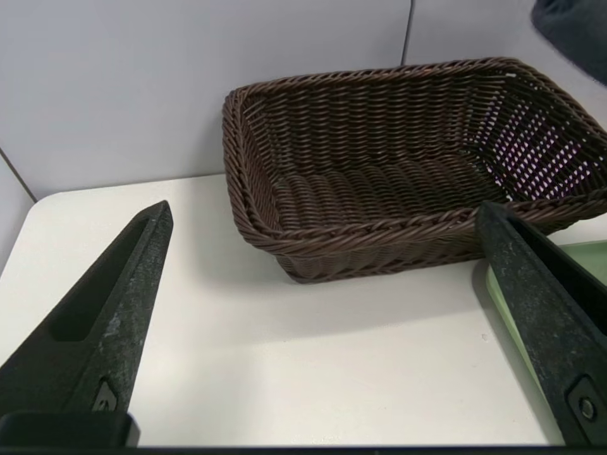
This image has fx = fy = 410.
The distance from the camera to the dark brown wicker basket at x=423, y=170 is 43.7 centimetres.
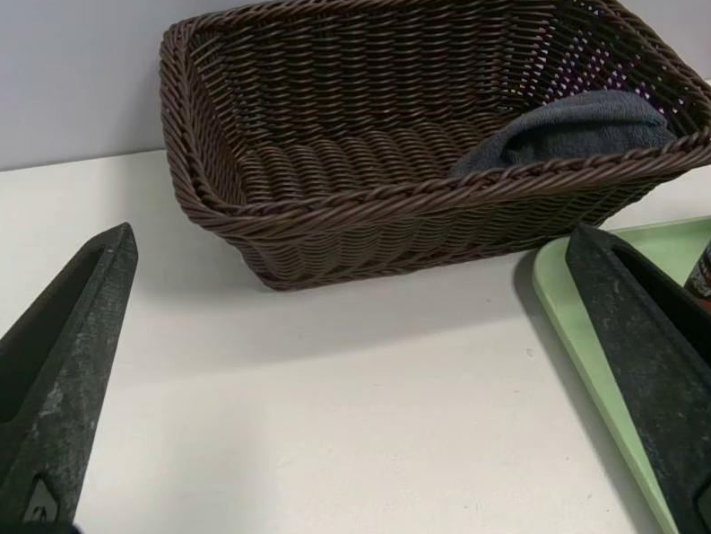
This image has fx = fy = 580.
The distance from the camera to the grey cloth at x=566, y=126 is 33.2 centimetres.
